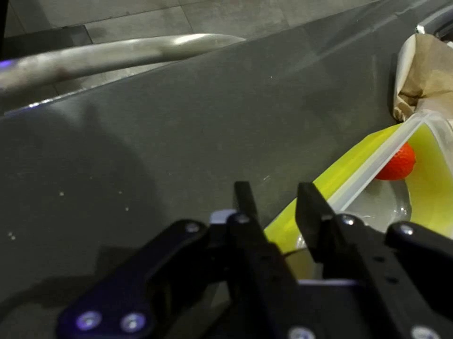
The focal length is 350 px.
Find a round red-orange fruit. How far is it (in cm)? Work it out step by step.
Location: (398, 167)
Opposite edges: (388, 180), (413, 151)
Apparent size = √((413 - 388)² + (180 - 151)²) = 38 px
Real size ≈ 3.4 cm
Depth = focal length · real size / apparent size = 350 · 3.4 / 38 = 31.3 cm
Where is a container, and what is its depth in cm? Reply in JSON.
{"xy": [432, 199], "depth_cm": 34.6}
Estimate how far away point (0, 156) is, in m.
0.173
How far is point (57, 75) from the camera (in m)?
0.272
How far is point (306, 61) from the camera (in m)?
0.329
